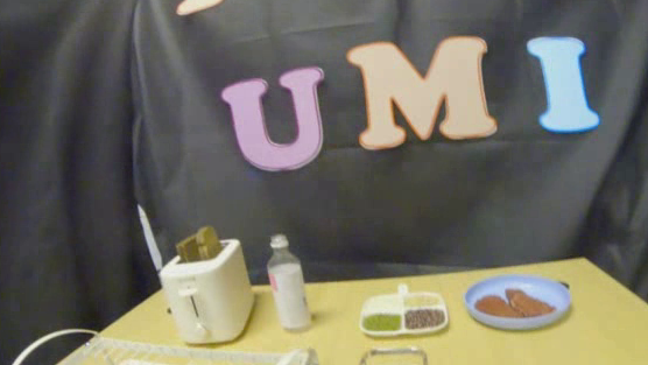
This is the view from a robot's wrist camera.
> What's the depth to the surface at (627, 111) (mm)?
Somewhere near 795 millimetres.
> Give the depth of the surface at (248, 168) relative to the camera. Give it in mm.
Somewhere near 1092 millimetres.
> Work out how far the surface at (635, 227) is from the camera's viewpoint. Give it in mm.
I'd estimate 807 millimetres.
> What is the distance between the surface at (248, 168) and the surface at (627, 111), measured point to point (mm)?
Around 1090 millimetres.
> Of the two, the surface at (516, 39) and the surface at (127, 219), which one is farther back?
It would be the surface at (127, 219).
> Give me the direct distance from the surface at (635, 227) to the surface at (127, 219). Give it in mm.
Estimated: 1568 millimetres.
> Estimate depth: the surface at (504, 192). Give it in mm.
927 millimetres or so.
